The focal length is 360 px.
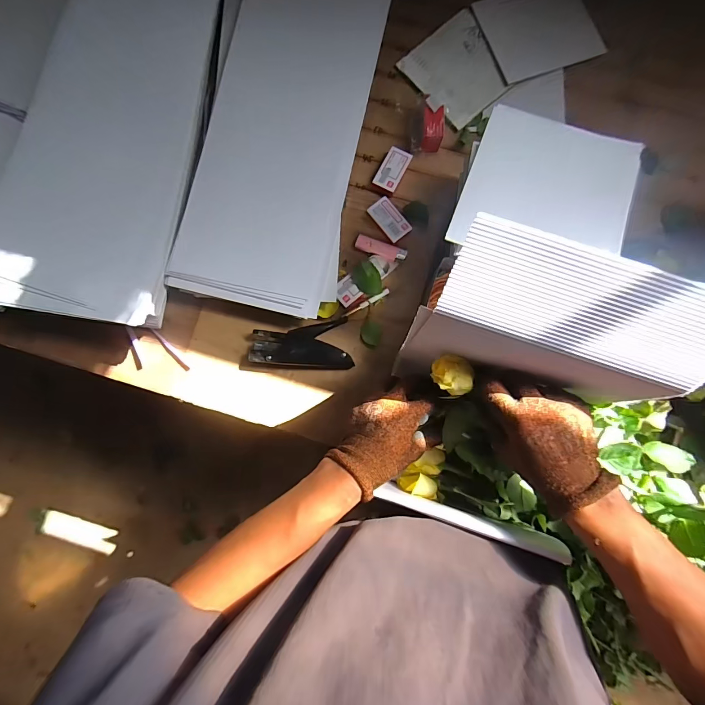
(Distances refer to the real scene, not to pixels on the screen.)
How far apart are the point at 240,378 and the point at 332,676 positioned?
1.349 ft

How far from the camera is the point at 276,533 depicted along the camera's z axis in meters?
0.32

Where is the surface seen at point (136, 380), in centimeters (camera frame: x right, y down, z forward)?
(-33.4, 4.3, 55.3)

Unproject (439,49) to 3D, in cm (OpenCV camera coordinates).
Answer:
(14.4, -49.8, 58.9)

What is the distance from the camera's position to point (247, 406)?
55.0cm

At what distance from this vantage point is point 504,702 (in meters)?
0.21

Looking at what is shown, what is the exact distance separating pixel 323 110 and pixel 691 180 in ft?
1.92

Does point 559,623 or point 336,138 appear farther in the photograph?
point 336,138

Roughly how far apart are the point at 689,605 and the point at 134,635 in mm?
399

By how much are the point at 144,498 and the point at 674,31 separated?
6.209 ft

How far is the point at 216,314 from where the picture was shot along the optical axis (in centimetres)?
56.3

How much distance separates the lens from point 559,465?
30.6 cm

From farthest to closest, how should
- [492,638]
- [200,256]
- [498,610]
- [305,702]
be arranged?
[200,256] → [498,610] → [492,638] → [305,702]

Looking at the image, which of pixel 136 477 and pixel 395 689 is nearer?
pixel 395 689

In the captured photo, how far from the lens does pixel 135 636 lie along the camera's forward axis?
0.786 ft

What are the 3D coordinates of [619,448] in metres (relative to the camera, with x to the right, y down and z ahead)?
(0.287, 0.103, 0.385)

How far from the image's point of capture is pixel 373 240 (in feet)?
1.83

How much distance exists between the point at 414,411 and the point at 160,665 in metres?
0.27

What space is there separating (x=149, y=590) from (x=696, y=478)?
68.3cm

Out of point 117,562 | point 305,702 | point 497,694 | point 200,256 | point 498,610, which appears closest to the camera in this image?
point 305,702

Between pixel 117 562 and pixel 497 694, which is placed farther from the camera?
pixel 117 562

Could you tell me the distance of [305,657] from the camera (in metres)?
0.21

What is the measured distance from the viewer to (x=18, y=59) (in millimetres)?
621
